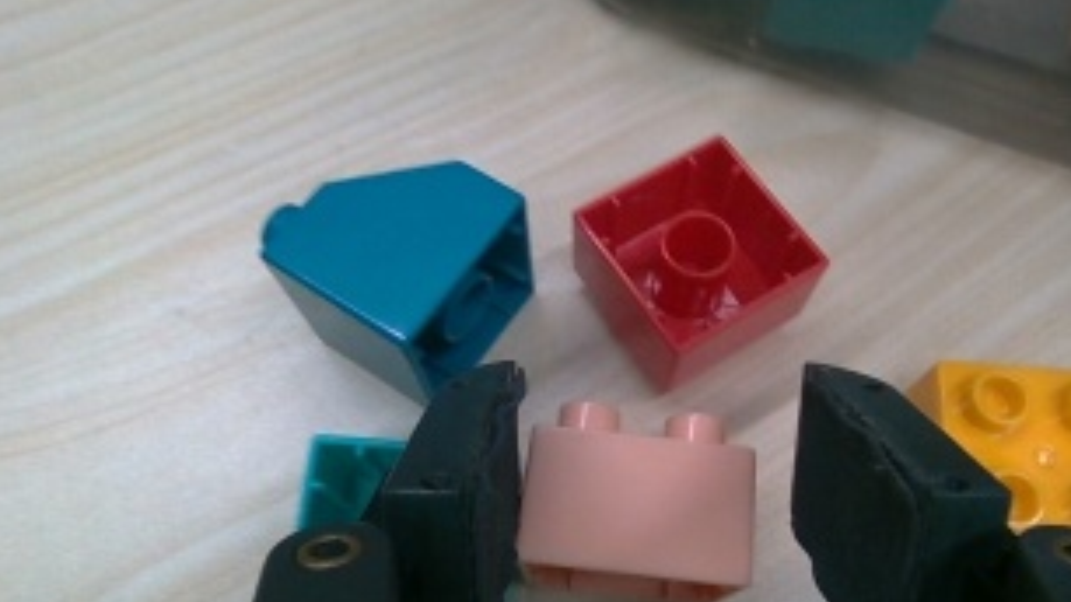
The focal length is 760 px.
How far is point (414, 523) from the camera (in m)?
0.072
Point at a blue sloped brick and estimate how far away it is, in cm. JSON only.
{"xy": [397, 267], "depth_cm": 11.6}
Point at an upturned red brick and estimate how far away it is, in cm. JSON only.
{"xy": [698, 260], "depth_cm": 13.7}
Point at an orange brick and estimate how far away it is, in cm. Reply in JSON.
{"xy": [1044, 449], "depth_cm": 12.0}
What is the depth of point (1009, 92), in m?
0.165
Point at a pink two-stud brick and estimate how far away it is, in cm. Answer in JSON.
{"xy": [642, 502], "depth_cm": 8.8}
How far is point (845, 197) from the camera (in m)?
0.159
